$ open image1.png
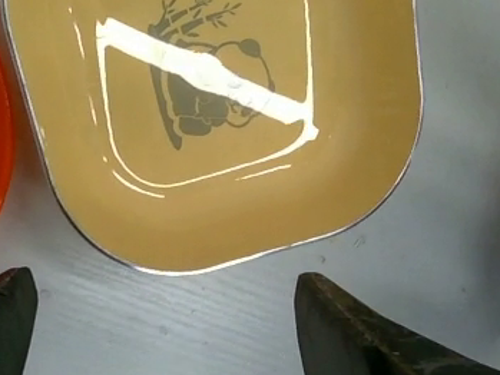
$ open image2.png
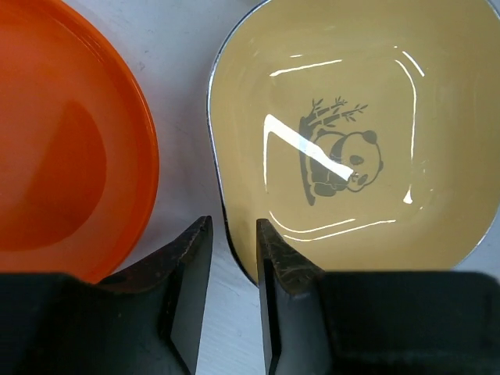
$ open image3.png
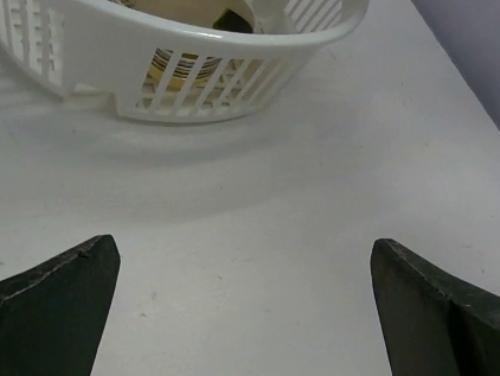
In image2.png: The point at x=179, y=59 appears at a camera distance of 0.149 meters.
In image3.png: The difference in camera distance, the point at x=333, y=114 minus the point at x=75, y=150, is 0.177 meters.
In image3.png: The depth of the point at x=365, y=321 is 0.486 meters.
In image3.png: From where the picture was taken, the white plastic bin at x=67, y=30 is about 0.369 meters away.
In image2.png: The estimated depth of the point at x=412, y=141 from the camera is 0.179 meters.
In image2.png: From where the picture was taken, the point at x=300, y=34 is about 0.151 meters away.
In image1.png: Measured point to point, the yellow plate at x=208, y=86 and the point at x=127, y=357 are 0.121 meters apart.
